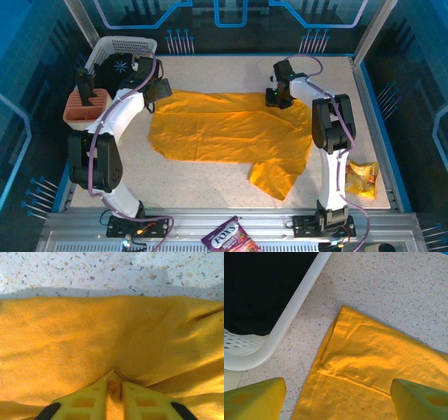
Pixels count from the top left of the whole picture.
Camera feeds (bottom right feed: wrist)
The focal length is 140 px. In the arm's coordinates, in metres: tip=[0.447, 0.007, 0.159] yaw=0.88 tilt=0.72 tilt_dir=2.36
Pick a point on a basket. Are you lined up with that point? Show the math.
Basket: pixel (290, 318)
Spot straight below the gripper: (331, 376)
Error right in the picture: about -0.047 m
Error up in the picture: about 0.062 m
Picture right, in the arm's axes = (cos(yaw), sin(yaw)) = (cos(0.88), sin(0.88)) = (0.637, 0.771)
Picture up, in the arm's axes = (-sin(yaw), cos(yaw)) = (-0.771, 0.637)
Move = error right * picture right + error up * picture up = -0.047 * (0.637, 0.771) + 0.062 * (-0.771, 0.637) = (-0.078, 0.003) m
Target = tip + move = (0.447, 0.007) + (-0.078, 0.003) = (0.369, 0.010) m
Length of the move = sqrt((-0.078)^2 + 0.003^2) = 0.078 m
Lined up (within 0.02 m)? 0.078 >= 0.02, so no
